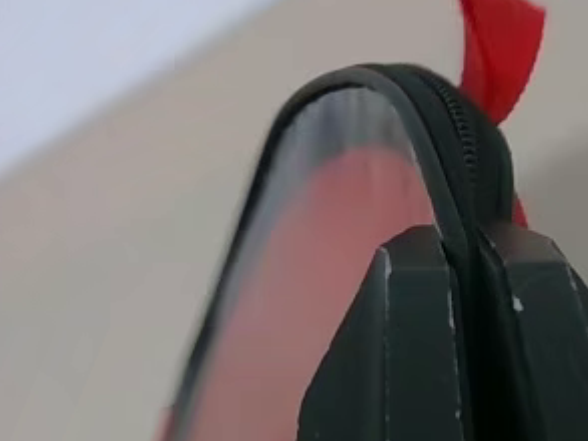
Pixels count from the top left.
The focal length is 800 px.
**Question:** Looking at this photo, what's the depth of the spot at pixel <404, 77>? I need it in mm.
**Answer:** roughly 117mm

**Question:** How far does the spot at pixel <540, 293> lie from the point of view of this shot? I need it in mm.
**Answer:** roughly 72mm

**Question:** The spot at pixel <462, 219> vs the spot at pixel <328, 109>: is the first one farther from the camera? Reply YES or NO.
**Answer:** NO

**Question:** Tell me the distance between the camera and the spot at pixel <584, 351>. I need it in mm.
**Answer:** roughly 67mm

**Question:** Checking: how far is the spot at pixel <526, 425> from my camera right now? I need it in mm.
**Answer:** roughly 63mm

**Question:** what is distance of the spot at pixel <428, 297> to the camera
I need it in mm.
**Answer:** roughly 74mm

